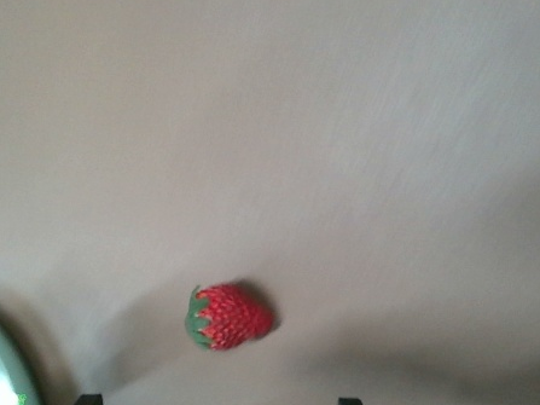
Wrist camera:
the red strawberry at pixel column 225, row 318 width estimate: 4 cm
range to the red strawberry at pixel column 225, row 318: 22 cm
